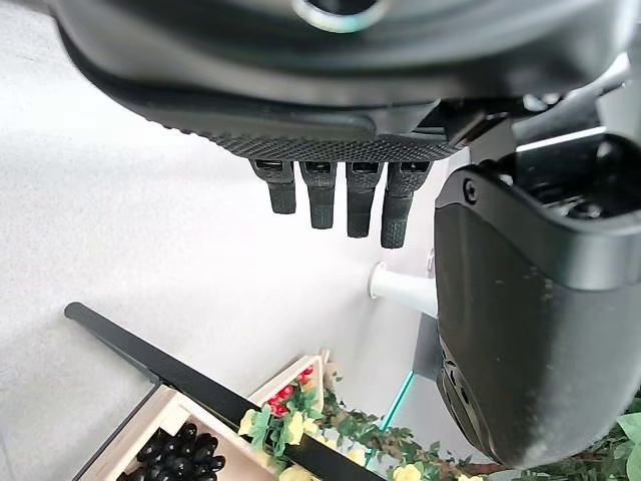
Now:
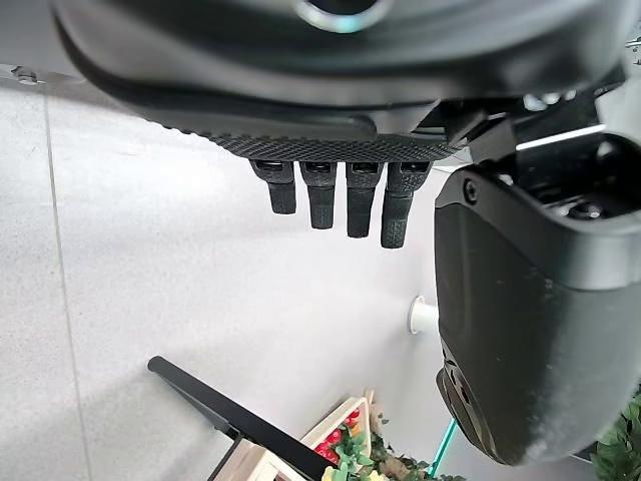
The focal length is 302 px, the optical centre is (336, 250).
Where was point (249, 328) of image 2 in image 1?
[192, 280]
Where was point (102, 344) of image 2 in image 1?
[4, 284]
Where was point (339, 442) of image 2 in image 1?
[290, 397]
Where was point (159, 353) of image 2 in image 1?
[78, 299]
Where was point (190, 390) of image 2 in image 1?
[110, 337]
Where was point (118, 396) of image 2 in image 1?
[28, 343]
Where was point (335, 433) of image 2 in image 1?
[286, 389]
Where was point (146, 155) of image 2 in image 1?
[53, 65]
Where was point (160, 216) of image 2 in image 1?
[73, 142]
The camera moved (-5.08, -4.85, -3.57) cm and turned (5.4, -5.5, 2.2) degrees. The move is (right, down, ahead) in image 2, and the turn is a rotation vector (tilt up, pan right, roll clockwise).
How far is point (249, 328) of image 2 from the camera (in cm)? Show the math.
Same point in image 1: (192, 280)
Lens distortion: small
Corrected for the turn = (192, 280) rotated by (-5.4, 5.5, -2.2) degrees = (226, 312)
Shift in x = 226 - 249 = -23 px
Pixels from centre = 226 - 336 = -110 px
Depth = (focal length × move right - pixels from centre × move ahead) / shift = (302 × (-5.08) - (-110) × (-3.57)) / (-23) = (-1534.16 - 392.7) / (-23) = -1926.86 / (-23) = 83.8 cm
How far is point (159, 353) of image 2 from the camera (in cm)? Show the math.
Same point in image 1: (78, 299)
Lens distortion: small
Corrected for the turn = (78, 299) rotated by (-5.4, 5.5, -2.2) degrees = (122, 333)
Shift in x = 122 - 159 = -37 px
Pixels from centre = 122 - 336 = -214 px
Depth = (focal length × move right - pixels from centre × move ahead) / shift = (302 × (-5.08) - (-214) × (-3.57)) / (-37) = (-1534.16 - 763.98) / (-37) = -2298.14 / (-37) = 62.1 cm
